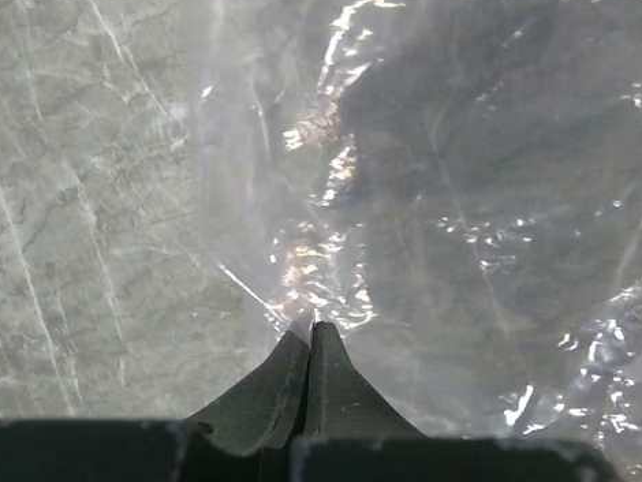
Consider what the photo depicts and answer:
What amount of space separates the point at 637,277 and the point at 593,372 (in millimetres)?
48

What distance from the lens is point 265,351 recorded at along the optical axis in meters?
0.23

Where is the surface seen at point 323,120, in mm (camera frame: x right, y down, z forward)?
(1, -38, 171)

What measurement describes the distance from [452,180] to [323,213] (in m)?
0.05

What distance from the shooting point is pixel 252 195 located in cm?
19.1

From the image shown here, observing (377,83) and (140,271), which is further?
(140,271)

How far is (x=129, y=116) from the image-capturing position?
0.598 ft

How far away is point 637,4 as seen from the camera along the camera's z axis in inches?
5.42

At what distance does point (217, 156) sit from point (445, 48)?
0.268 feet

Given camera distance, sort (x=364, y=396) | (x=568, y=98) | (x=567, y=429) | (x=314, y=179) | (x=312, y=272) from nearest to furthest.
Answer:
(x=364, y=396) < (x=568, y=98) < (x=314, y=179) < (x=312, y=272) < (x=567, y=429)

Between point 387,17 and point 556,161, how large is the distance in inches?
2.66

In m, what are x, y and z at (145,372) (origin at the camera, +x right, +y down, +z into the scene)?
(-0.084, 0.063, 0.256)

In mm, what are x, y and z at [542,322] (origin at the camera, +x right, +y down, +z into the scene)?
(84, 31, 199)

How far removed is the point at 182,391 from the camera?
259 millimetres

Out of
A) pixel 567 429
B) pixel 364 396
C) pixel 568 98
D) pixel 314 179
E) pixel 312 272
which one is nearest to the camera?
pixel 364 396

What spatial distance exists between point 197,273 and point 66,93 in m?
0.08

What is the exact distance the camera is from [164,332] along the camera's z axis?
9.38 inches

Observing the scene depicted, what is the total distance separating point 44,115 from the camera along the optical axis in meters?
0.19

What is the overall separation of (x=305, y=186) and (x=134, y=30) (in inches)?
2.78

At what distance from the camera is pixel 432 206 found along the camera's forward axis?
0.592ft

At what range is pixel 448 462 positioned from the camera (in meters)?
0.03

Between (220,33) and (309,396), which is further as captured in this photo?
(220,33)
